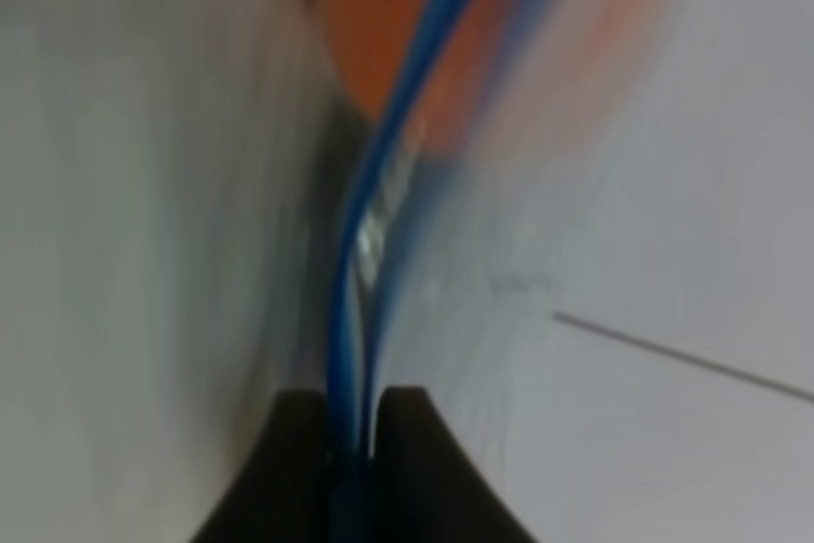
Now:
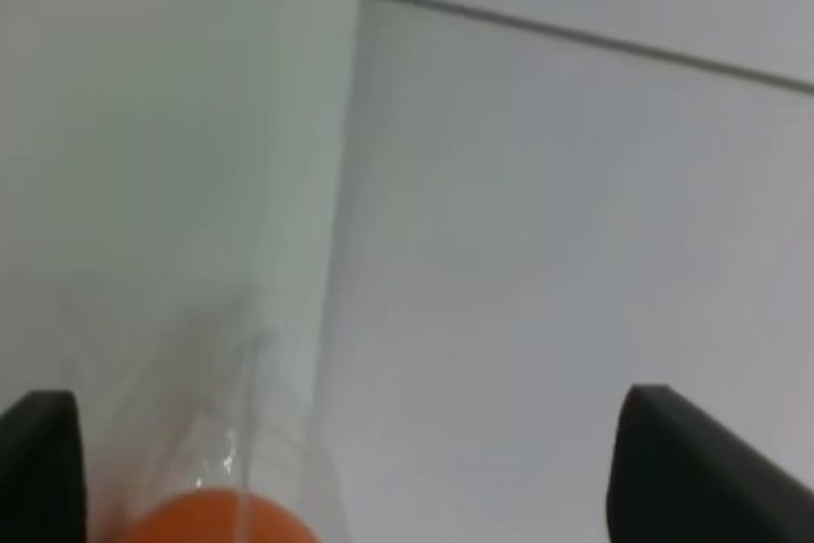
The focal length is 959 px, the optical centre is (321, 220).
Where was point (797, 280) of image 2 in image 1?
out of view
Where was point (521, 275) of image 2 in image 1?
out of view
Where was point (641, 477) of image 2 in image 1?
on the gripper
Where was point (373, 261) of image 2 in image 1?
out of view
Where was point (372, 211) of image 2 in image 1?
out of view
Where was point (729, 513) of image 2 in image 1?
on the gripper
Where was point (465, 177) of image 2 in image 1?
out of view
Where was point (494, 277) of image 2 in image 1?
out of view
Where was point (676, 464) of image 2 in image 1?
on the gripper
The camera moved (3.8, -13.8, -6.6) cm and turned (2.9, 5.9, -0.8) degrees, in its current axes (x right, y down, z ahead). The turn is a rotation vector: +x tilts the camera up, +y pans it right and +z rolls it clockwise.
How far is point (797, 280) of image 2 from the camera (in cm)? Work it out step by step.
Same point in image 1: out of view, so can't triangulate
Depth by eye ≈ 36.3 cm
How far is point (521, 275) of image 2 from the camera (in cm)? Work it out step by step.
Same point in image 1: out of view, so can't triangulate
Depth by eye ≈ 36.7 cm
